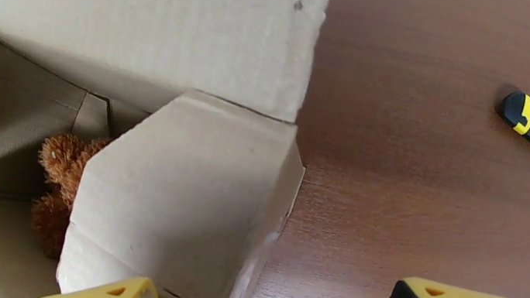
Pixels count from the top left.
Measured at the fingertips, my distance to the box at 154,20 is 9.4 cm.
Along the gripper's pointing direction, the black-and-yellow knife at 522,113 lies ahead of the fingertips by 15.7 cm.
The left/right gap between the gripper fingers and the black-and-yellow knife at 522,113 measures 22.1 cm right.
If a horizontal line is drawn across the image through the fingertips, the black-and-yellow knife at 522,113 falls above it.
